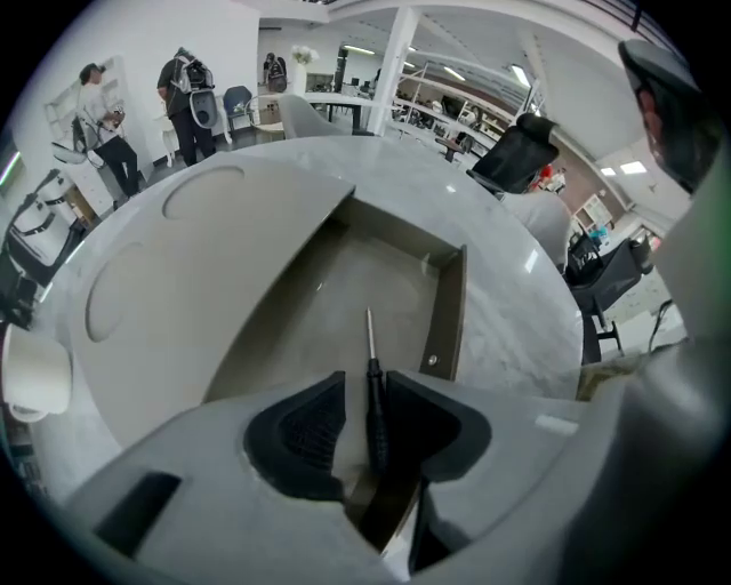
Input: Check whether the distance from the camera to the point at 284,154 exceeds 600 millimeters. Return a boolean.
Output: False
Input: Tell me the distance between the camera and the box near 447,311. Measure in mm.
Output: 120
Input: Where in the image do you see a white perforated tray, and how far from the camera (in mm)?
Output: Can't see any white perforated tray.
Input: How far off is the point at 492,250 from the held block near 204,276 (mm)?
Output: Held block not found.
Input: From the viewpoint of this shot, is the point at 460,299 under 50 millimeters away? Return a boolean.
Output: False
